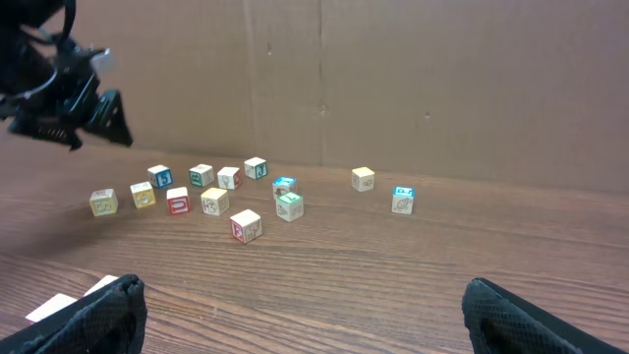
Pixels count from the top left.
Input: Should the hand be moved left or right to match up with the red-marked white cube located at (178, 198)?
Output: left
